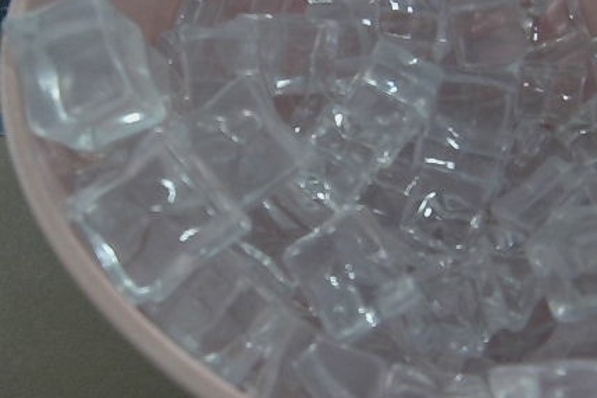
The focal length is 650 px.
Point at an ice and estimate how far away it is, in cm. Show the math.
Position in the image: (91, 95)
Endpoints: (56, 1), (110, 144)
Size in pixels = sqrt((110 - 56)^2 + (144 - 1)^2) = 153 px
Physical size ≈ 3.3 cm
Depth = focal length * physical size / size in pixels = 650 * 3.3 / 153 = 14.0 cm
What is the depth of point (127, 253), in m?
0.122
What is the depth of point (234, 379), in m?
0.123
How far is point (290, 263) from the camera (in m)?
0.128
